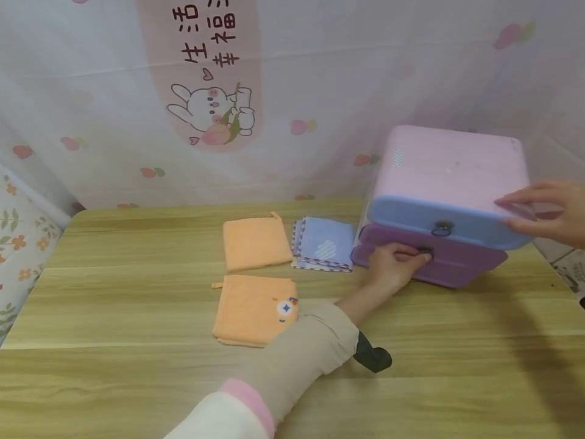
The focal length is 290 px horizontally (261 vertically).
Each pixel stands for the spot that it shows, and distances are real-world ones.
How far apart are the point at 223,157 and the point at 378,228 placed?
33.5 centimetres

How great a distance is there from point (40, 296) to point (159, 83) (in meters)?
0.49

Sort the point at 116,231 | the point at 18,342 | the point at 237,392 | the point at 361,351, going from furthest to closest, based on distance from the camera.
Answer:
the point at 116,231
the point at 18,342
the point at 361,351
the point at 237,392

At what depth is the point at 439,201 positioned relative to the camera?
1.376 ft

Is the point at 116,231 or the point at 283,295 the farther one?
the point at 116,231

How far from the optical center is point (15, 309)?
18.52 inches

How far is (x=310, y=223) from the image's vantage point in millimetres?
620

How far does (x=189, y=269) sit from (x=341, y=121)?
43.4cm

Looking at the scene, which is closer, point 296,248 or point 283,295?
point 283,295

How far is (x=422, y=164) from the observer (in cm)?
46.2

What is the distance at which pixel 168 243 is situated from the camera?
0.59 meters

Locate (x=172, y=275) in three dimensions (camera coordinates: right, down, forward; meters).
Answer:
(-0.241, 0.126, 0.549)

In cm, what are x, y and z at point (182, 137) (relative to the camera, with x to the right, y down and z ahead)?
(-20.7, -17.1, 51.6)

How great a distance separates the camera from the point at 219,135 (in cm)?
53.0

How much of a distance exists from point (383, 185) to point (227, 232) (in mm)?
322

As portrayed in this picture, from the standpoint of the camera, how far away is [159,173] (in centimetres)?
56.9

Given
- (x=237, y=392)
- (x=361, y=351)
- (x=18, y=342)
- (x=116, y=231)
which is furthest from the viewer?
(x=116, y=231)

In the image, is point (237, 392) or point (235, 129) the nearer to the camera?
point (237, 392)

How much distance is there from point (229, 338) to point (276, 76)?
477 mm

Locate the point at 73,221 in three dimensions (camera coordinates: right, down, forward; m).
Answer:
(-0.520, 0.006, 0.618)

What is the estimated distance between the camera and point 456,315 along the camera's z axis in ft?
1.77

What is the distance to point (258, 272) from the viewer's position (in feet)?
1.81

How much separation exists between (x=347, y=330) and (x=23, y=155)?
0.70 meters
